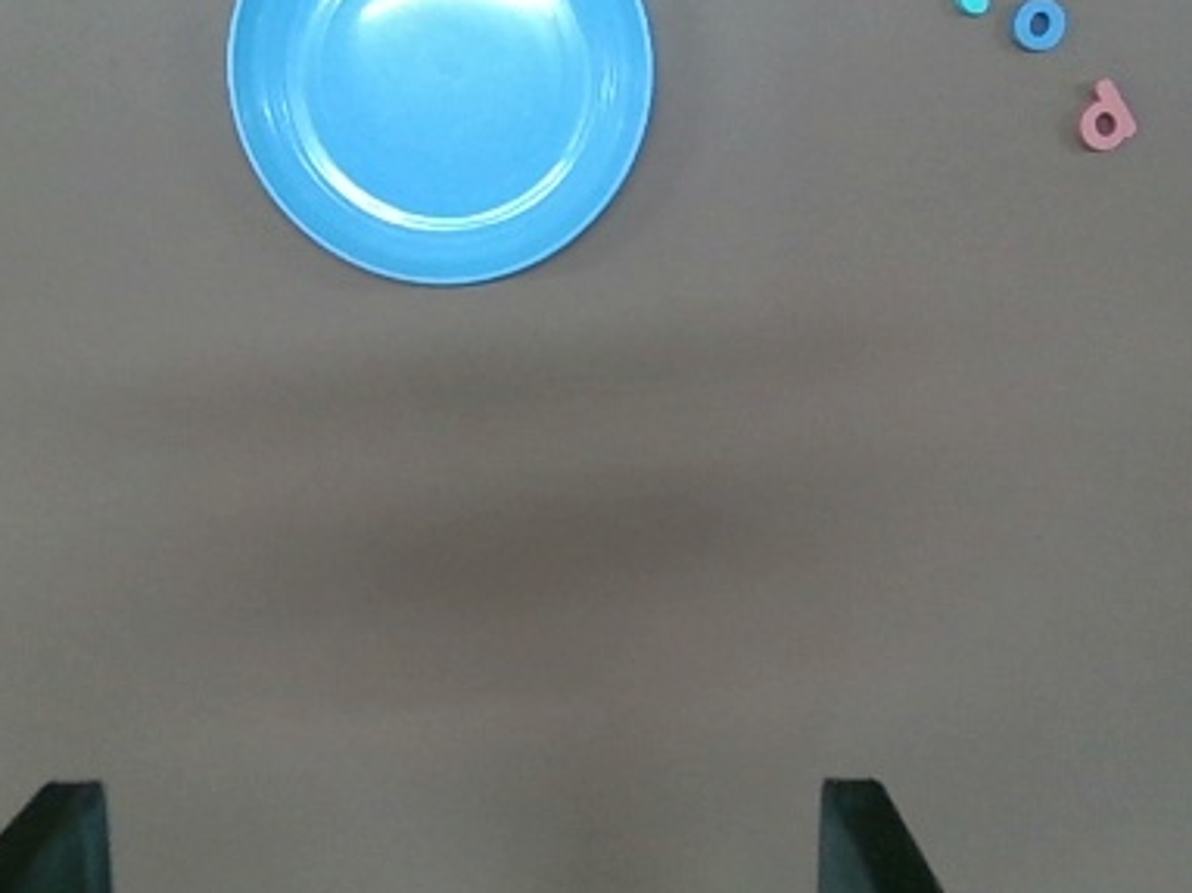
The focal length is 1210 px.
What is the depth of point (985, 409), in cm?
63.0
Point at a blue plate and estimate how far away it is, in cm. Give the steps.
Position in the image: (443, 48)
Endpoints: (228, 66), (652, 66)
Size in pixels = 652 - 228 = 424 px
Actual size ≈ 19.8 cm
Depth = focal length · actual size / size in pixels = 1210 · 19.8 / 424 = 56.5 cm
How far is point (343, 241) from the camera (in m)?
0.586
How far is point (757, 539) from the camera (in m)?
0.642
